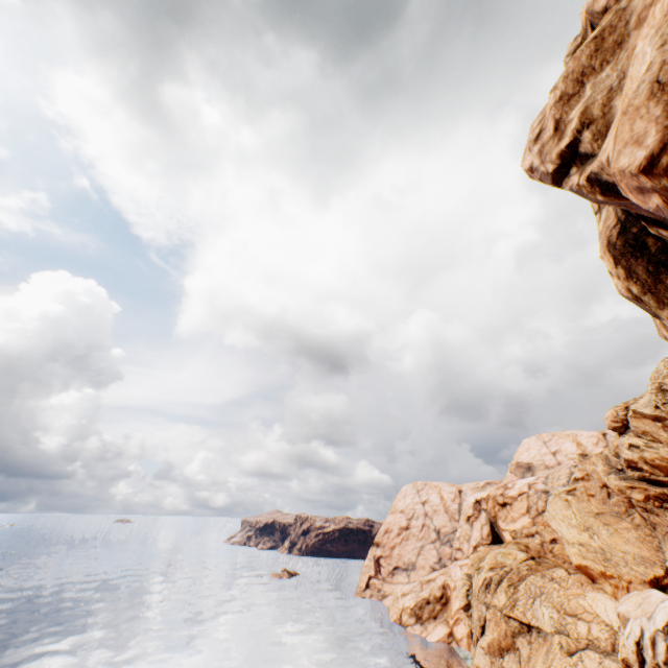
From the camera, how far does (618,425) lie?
37.9 meters

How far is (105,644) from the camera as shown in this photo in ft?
172

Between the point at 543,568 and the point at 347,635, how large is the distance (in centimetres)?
3558

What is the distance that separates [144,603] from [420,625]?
5823cm

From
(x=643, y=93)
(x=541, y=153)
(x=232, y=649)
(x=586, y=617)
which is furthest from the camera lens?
(x=232, y=649)

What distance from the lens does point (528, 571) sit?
49094 mm

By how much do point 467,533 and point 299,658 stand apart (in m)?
43.4

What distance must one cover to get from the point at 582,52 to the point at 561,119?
1.17 m

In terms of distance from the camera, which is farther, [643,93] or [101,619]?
[101,619]

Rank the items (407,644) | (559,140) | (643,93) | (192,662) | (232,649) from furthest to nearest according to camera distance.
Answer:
1. (407,644)
2. (232,649)
3. (192,662)
4. (559,140)
5. (643,93)

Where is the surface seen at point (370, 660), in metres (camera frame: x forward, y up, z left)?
(50.09, -48.92, -5.40)

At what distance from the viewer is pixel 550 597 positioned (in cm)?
4375

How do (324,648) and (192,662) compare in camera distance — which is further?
(324,648)

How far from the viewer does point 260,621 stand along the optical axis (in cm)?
6438

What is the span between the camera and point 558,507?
49.7 metres

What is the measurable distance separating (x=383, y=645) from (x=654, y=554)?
43053 millimetres

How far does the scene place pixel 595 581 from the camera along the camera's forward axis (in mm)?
42781

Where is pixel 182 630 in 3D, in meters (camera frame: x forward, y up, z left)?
(58.59, -52.09, 26.64)

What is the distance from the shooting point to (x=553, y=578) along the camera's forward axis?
4584 cm

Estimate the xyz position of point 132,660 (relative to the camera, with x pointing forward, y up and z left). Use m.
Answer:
(47.66, -46.54, 28.82)

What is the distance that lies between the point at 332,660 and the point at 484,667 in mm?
21421

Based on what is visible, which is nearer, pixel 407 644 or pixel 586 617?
pixel 586 617

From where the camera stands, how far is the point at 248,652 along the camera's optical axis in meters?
51.1
